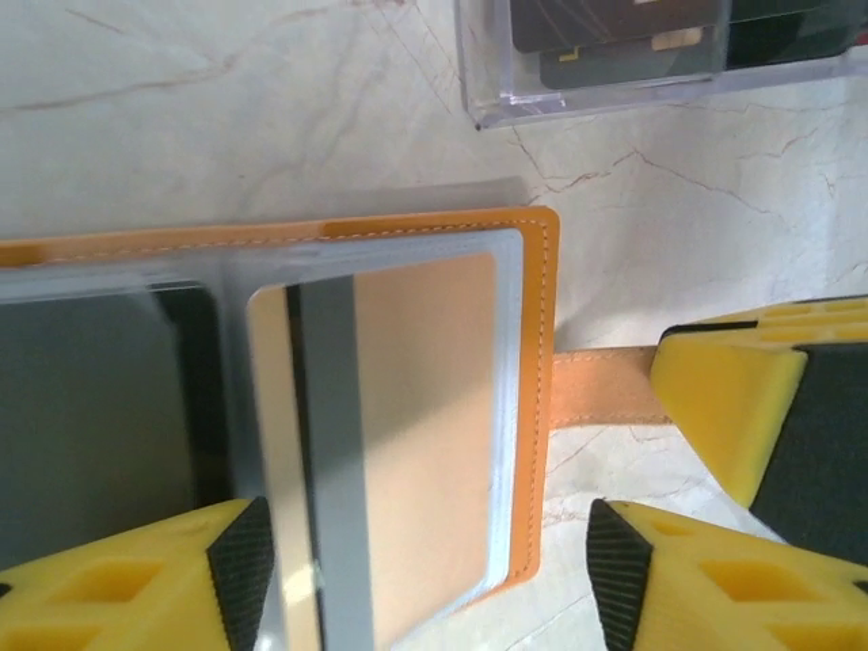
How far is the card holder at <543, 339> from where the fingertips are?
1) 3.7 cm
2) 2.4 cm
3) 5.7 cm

3

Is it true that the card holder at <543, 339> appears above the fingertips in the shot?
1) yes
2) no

1

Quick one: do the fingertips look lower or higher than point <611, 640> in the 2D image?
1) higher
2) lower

1

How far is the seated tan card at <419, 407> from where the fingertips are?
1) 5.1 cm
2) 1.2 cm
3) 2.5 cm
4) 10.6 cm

3

